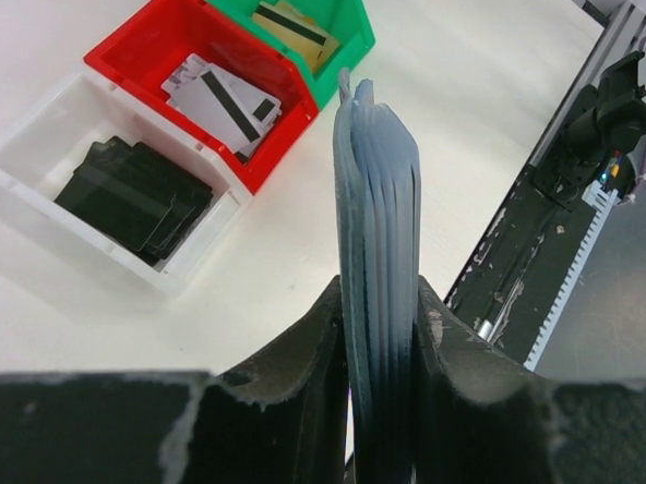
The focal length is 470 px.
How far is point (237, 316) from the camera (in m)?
0.458
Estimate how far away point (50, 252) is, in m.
0.424
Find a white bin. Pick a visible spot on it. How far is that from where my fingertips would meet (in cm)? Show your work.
Where the fingertips would meet: pixel (380, 282), depth ≈ 14.9 cm
White bin: pixel (87, 112), depth ≈ 43.4 cm
Ahead = object depth − fingertip depth = 43.4 − 14.9 = 28.5 cm
Right of the fingertips ≈ -27.5 cm
Down from the fingertips ≈ -12.2 cm
Straight-line distance = √(ahead² + right² + down²) = √(28.5² + (-27.5)² + (-12.2)²) = 41.4 cm
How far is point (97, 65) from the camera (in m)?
0.403
